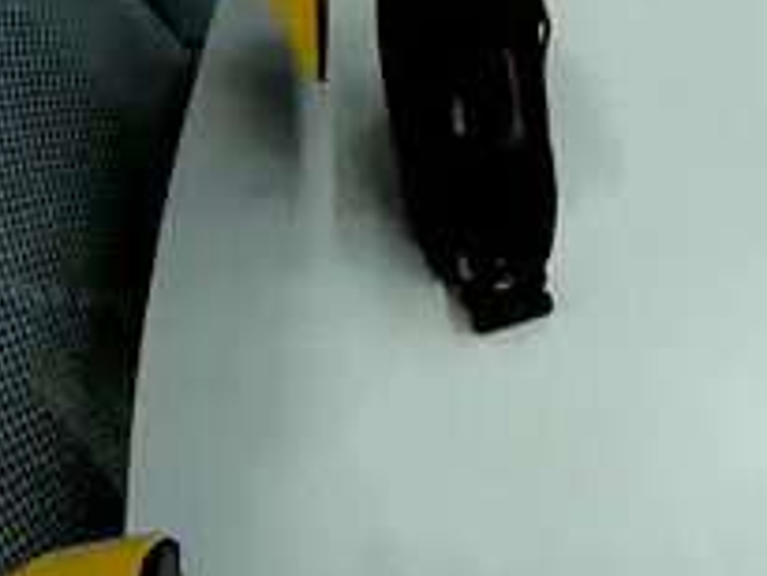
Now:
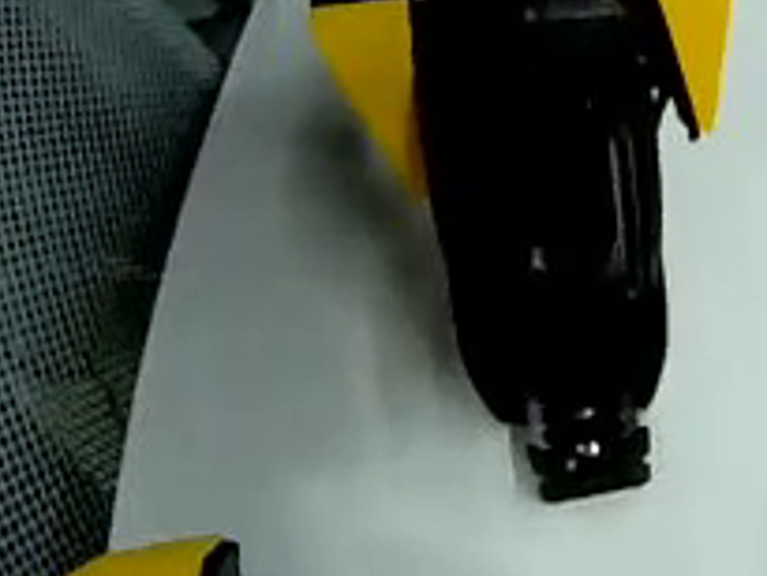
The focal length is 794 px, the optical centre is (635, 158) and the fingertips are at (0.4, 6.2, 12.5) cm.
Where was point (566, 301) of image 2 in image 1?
[486, 174]
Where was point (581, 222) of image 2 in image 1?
[486, 96]
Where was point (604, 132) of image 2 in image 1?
[501, 46]
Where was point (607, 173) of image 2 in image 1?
[511, 72]
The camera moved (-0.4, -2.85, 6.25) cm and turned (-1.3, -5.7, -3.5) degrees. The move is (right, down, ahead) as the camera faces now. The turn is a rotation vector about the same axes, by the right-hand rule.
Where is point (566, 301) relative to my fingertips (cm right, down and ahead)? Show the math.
Match in image 1: (486, 174)
Lens distortion: small
Corrected for the turn = (486, 174) rotated by (1.3, 5.7, 3.5) degrees = (566, 149)
Parallax in y = 149 - 301 = -152 px
Pixels from centre = 149 - 158 = -9 px
Depth = (focal length * move down - pixels from centre * move ahead) / parallax = (794 * (-2.85) - (-9) * 6.25) / (-152) = (-2262.9 - (-56.25)) / (-152) = -2206.65 / (-152) = 14.5 cm
Right of the camera = (x - centre x) * depth / focal length = (566 - 635) * 14.5 / 794 = -1.3 cm
Down from the camera = (y - centre y) * depth / focal length = (301 - 158) * 14.5 / 794 = 2.6 cm
From the fingertips = (right, down, depth) - fingertips = (-1.3, 2.6, 14.5) - (0.4, 6.2, 12.5) = (-1.7, -3.6, 2.0) cm
Between the fingers? no
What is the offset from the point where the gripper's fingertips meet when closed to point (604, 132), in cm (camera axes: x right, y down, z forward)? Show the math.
Match in image 1: (501, 46)
Lens distortion: small
Corrected for the turn = (501, 46) rotated by (1.3, 5.7, 3.5) degrees = (588, 23)
Parallax in y = 23 - 132 = -109 px
Pixels from centre = 23 - 158 = -135 px
Depth = (focal length * move down - pixels from centre * move ahead) / parallax = (794 * (-2.85) - (-135) * 6.25) / (-109) = (-2262.9 - (-843.75)) / (-109) = -1419.15 / (-109) = 13.0 cm
Right of the camera = (x - centre x) * depth / focal length = (604 - 635) * 13.0 / 794 = -0.5 cm
Down from the camera = (y - centre y) * depth / focal length = (132 - 158) * 13.0 / 794 = -0.4 cm
From the fingertips = (right, down, depth) - fingertips = (-0.5, -0.4, 13.0) - (0.4, 6.2, 12.5) = (-0.9, -6.6, 0.5) cm
Between the fingers? no
